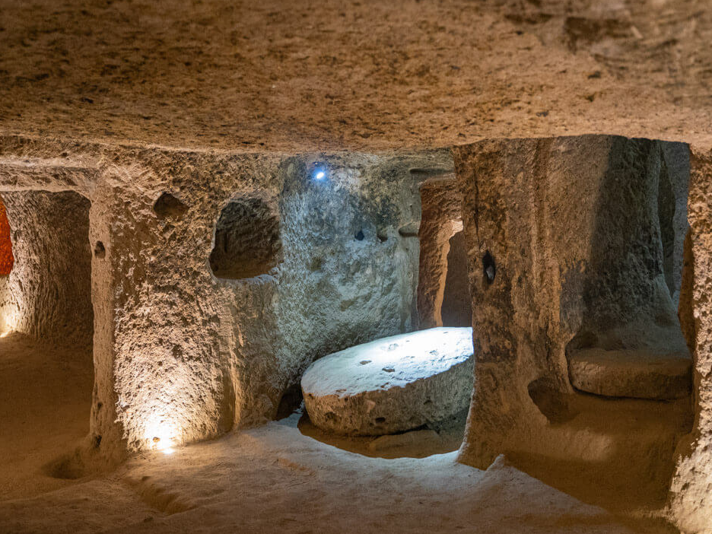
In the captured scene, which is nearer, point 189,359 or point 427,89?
point 427,89

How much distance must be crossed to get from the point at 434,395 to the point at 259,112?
3019mm

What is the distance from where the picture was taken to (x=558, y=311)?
11.3ft

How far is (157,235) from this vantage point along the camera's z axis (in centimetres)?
422

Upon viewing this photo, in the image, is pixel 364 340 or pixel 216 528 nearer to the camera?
pixel 216 528

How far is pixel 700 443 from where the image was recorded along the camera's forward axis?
103 inches

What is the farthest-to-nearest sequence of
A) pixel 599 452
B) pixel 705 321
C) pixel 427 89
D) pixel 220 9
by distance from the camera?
pixel 599 452, pixel 705 321, pixel 427 89, pixel 220 9

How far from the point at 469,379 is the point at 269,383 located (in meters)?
1.56

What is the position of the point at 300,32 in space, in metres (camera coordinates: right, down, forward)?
(-0.13, -0.56, 1.53)

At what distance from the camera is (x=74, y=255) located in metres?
6.97

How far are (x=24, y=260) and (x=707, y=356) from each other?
23.1 ft

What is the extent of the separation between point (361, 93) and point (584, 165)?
1.84 metres

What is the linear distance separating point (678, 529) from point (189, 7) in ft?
8.65

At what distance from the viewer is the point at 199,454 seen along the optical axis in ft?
13.7

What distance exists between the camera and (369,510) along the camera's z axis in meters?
3.11

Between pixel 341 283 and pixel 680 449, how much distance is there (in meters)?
3.29

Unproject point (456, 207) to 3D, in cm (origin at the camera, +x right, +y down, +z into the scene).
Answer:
(113, -68, 724)

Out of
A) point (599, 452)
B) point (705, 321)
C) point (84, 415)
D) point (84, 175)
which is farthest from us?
point (84, 415)

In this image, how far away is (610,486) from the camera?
298cm

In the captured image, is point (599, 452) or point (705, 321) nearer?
point (705, 321)

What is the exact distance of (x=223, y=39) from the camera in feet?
5.16

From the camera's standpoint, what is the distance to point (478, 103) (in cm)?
219

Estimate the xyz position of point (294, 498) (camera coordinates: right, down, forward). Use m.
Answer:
(-0.32, 1.20, 3.31)
